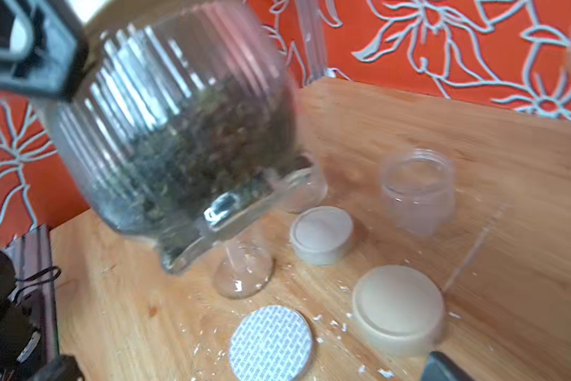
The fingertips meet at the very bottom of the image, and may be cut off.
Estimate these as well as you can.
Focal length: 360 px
**Question:** Robot, is the lid at <272, 339> under 50 centimetres from your finger tips?
**Answer:** Yes

